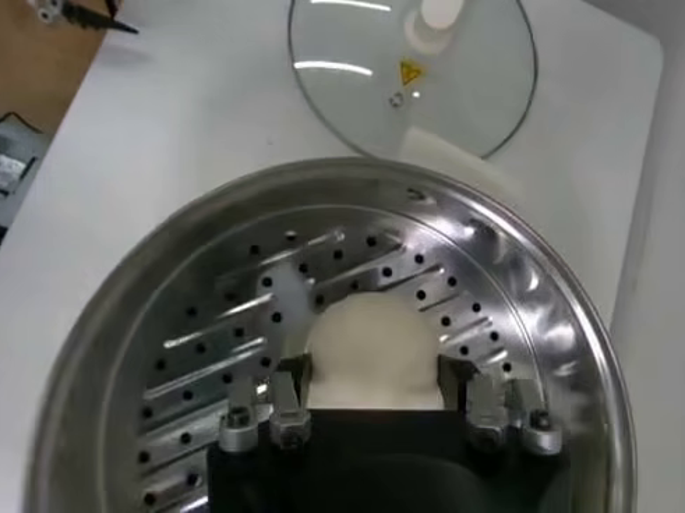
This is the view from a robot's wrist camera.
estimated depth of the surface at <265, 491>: 13 centimetres
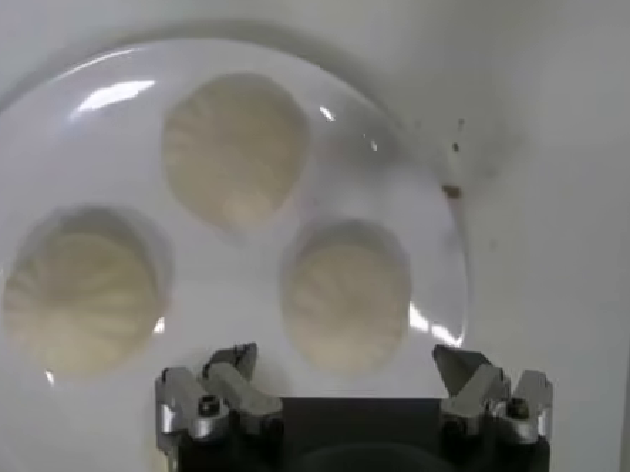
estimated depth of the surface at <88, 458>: 29 centimetres
